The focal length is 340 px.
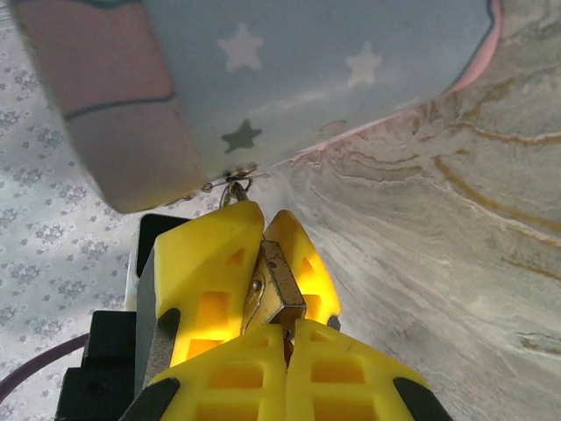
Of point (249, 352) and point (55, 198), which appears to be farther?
point (55, 198)

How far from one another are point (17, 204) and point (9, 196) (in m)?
0.022

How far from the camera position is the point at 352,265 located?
0.581 feet

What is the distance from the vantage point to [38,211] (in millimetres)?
658

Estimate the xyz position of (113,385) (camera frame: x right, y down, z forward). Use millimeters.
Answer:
(-61, 64, 124)

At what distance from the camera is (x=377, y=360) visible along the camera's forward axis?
69 mm

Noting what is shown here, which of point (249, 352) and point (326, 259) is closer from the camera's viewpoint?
point (249, 352)

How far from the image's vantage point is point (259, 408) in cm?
5.6

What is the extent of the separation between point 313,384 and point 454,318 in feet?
0.222

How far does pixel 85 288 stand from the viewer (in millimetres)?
674

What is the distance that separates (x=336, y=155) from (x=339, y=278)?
3.43 inches

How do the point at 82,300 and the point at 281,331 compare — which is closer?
the point at 281,331

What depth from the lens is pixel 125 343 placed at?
0.449 ft

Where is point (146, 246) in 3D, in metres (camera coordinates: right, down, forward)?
(-0.070, 0.018, 0.177)

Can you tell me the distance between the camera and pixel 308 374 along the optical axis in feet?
0.217

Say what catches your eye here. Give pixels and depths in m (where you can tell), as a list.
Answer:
- pastel star-printed tin (307,70)
- tiny brass-gold padlock (272,294): 0.094 m

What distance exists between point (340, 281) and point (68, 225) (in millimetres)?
648

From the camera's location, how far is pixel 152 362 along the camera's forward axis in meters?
0.092
